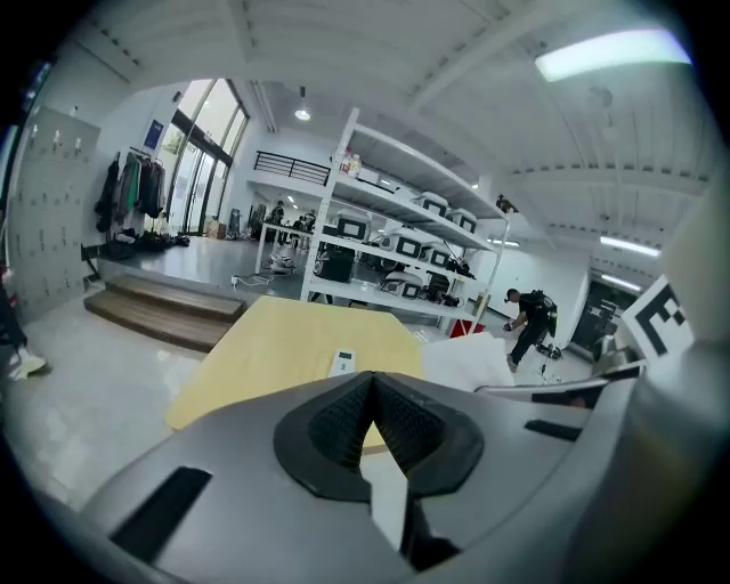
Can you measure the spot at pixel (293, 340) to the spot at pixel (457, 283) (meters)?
Around 2.35 meters.

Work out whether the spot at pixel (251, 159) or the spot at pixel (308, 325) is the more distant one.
The spot at pixel (251, 159).

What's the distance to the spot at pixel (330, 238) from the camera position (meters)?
Around 1.12 meters.

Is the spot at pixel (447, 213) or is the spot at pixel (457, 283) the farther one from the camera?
The spot at pixel (457, 283).

